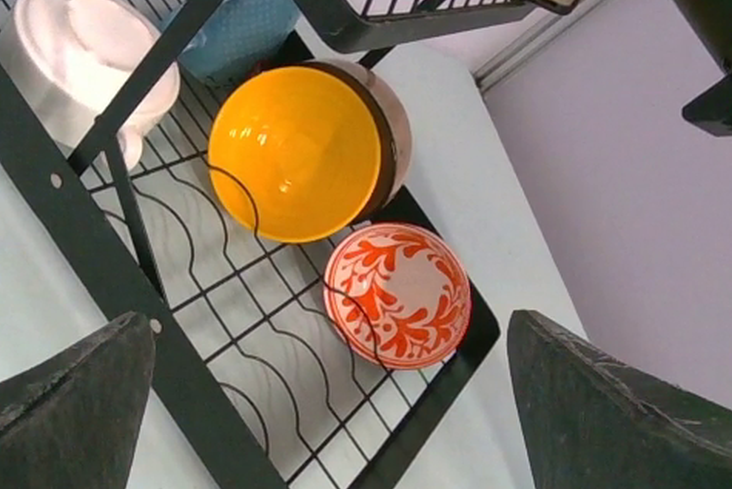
How wide does the red-patterned bowl at x=398, y=295 measure? Tell me briefly.
That'd be about 0.111 metres.
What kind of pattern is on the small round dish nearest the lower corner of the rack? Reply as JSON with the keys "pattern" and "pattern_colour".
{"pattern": "leafy floral", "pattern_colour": "orange-red"}
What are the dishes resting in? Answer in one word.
Rack
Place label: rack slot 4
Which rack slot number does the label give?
Slot 4
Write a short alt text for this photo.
A gripper's view of a black wire dish rack holding a yellow-lined bowl, a red-patterned bowl and other dishes.
Measure how far the object at x=395, y=127 and the object at x=82, y=42 are from each other. Tell me briefly.
Around 0.210 metres, point to point.
